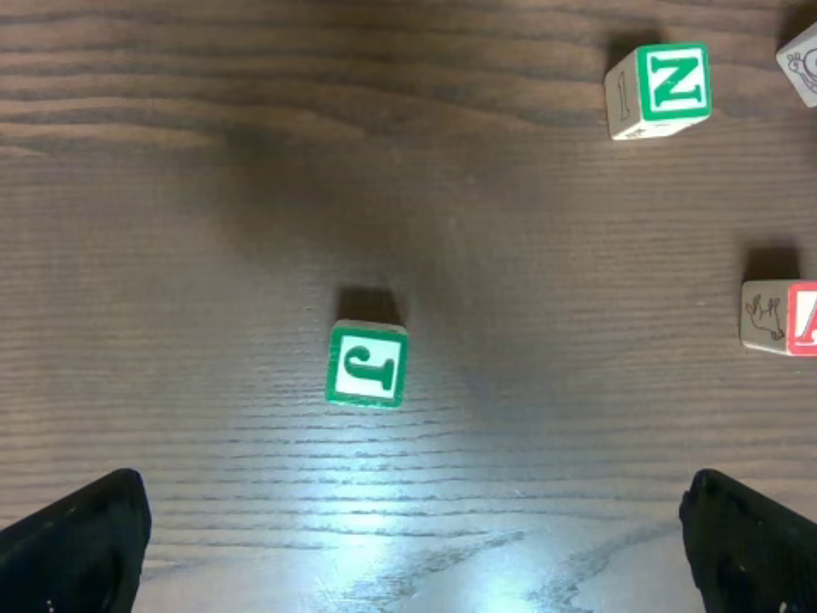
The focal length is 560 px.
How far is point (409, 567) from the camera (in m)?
0.25
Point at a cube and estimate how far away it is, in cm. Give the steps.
Location: (657, 87)
Opposite edges: (605, 95), (710, 86)
Apparent span = √((710 - 605)² + (95 - 86)²) = 105 px
Actual span ≈ 4.0 cm
Depth = focal length × actual span / apparent span = 560 × 4.0 / 105 = 21.3 cm
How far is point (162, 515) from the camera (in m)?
0.24
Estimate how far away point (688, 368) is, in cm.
25.2
